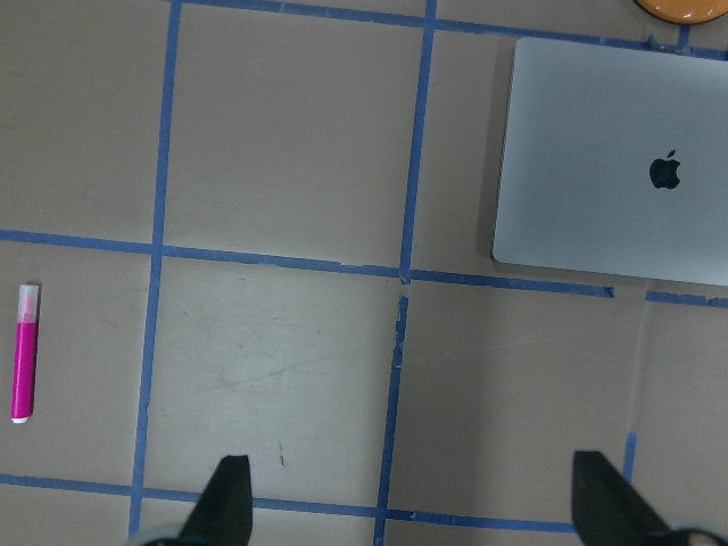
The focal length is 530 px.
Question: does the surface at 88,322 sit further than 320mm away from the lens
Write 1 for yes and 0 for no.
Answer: 1

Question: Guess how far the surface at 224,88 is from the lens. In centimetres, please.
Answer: ~49.4cm

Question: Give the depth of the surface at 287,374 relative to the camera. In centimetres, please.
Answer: ~50.9cm

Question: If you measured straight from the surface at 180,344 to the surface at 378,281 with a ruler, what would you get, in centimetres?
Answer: ~20.0cm

